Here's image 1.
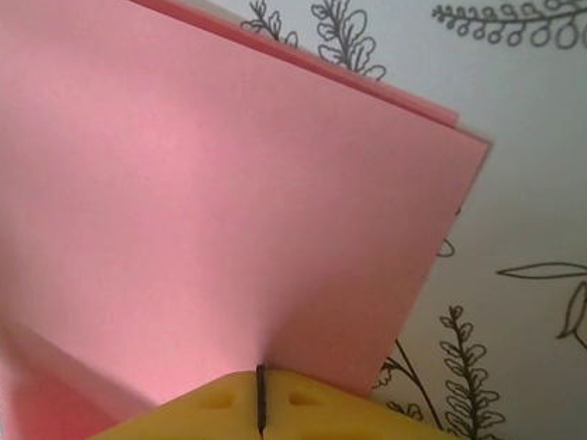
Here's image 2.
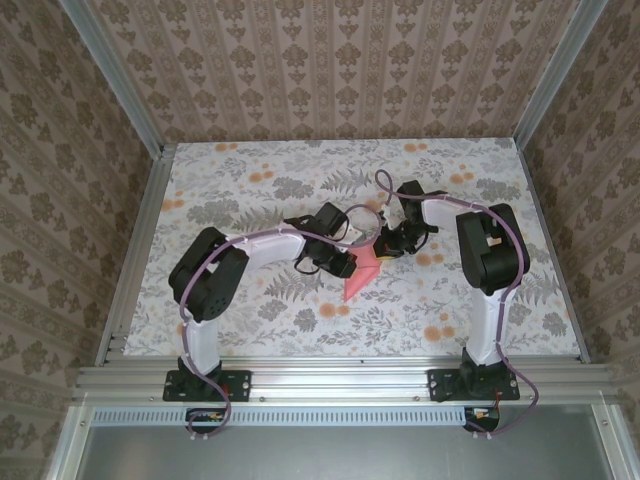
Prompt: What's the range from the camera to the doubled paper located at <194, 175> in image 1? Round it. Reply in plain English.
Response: The doubled paper located at <194, 175> in image 1 appears at a camera distance of 8 centimetres.

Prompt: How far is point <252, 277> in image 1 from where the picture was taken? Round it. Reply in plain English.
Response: The estimated depth of point <252, 277> in image 1 from the camera is 9 centimetres.

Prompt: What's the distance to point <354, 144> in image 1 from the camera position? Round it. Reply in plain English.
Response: The distance from the camera to point <354, 144> in image 1 comes out to 7 centimetres.

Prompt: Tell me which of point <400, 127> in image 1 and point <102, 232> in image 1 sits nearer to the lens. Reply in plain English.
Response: Of point <400, 127> in image 1 and point <102, 232> in image 1, the shallower in depth is point <400, 127> in image 1.

